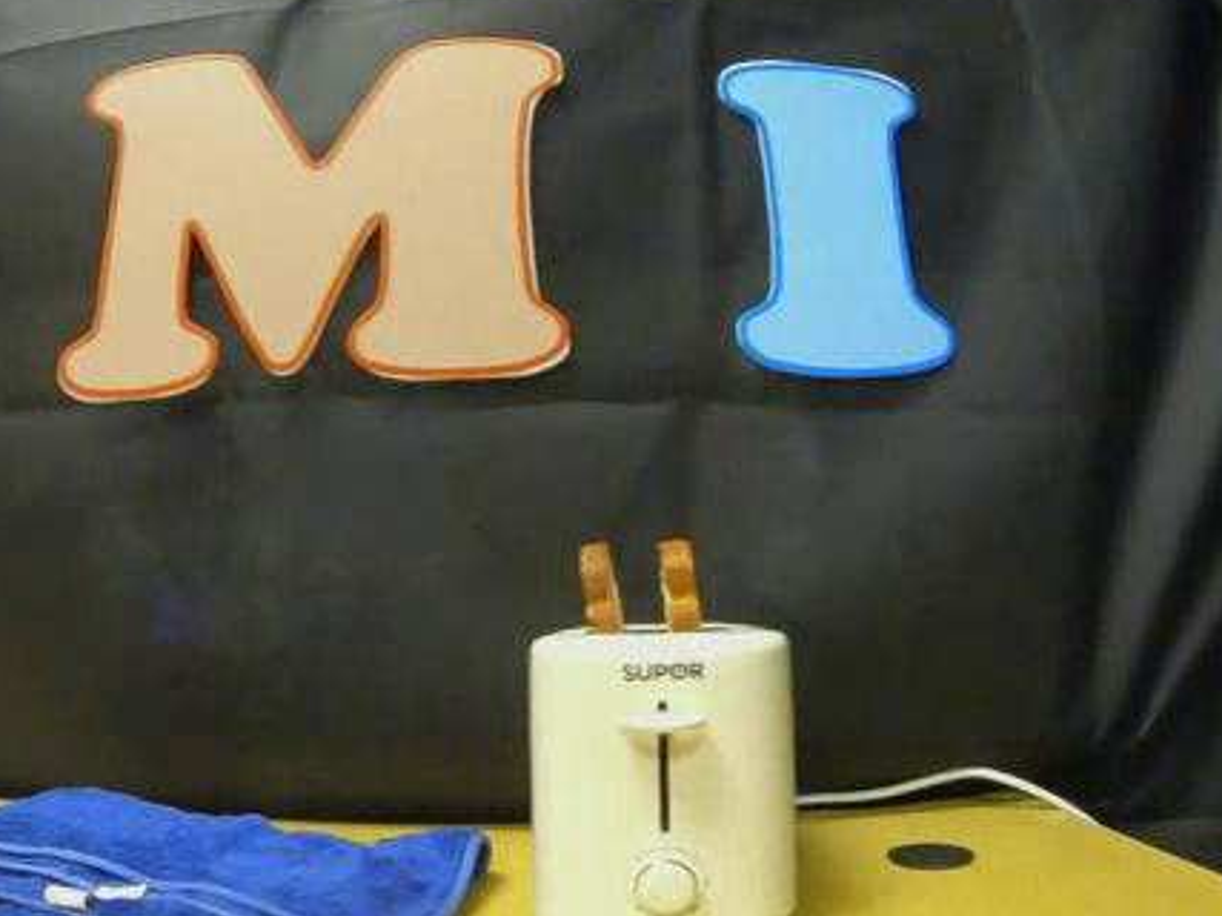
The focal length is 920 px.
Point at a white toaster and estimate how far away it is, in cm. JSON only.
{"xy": [659, 708], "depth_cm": 44.4}
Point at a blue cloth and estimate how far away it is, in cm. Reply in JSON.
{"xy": [250, 908], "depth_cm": 43.1}
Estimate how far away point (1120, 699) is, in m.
0.694
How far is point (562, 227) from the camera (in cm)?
67.0
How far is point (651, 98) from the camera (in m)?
0.673
